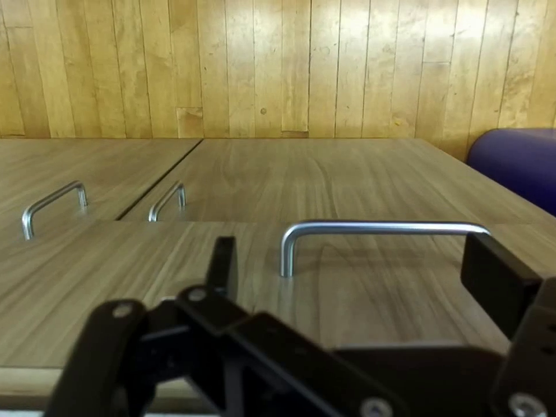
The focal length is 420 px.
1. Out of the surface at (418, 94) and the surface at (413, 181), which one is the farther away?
The surface at (418, 94).
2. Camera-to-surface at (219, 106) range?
About 91.2 cm.
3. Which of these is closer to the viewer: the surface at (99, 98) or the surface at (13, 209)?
The surface at (13, 209).
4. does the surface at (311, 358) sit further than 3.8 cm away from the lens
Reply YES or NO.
YES.
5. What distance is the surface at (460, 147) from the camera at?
About 93.2 cm.
